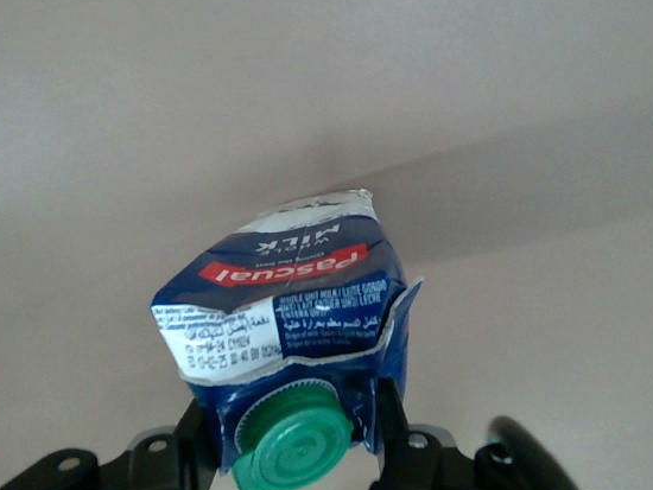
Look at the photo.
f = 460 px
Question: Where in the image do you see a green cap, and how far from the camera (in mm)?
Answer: x=292, y=445, 126 millimeters

